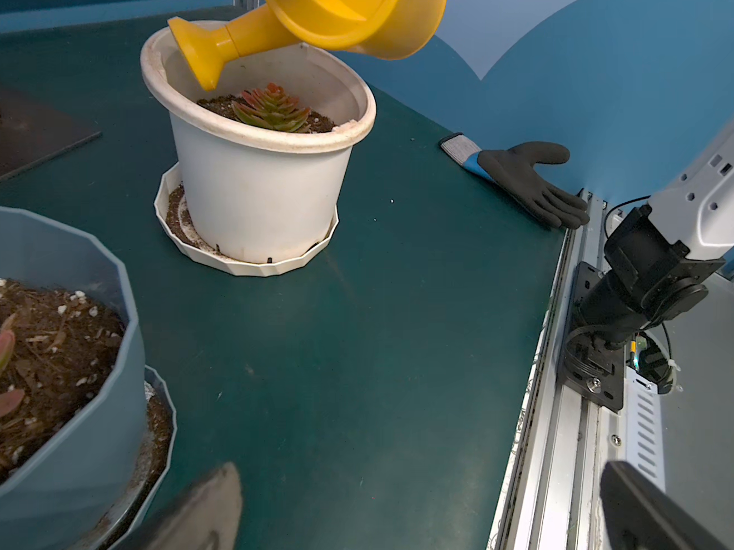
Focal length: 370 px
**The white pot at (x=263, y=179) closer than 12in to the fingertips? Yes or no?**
Yes.

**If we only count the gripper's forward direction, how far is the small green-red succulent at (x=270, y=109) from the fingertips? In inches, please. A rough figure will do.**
10in ahead.

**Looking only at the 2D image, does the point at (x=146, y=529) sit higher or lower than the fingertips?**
In the 2D image, the point at (x=146, y=529) appears lower than the fingertips.

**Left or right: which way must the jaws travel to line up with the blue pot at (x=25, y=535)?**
Going by the photo, left.

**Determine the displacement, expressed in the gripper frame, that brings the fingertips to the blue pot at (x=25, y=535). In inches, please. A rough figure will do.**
The fingertips will meet the blue pot at (x=25, y=535) after a gripper-frame move of 6in left, 2in down and 1in forward.

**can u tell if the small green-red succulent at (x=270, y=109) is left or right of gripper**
Pretty sure it's left.

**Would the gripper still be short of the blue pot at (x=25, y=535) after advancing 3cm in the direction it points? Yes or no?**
No.

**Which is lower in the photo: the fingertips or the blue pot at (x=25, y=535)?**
The blue pot at (x=25, y=535) is lower in the photo.

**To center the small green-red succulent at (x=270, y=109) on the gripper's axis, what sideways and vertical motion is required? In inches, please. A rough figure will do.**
It's 5in left and 2in up in the gripper's frame.

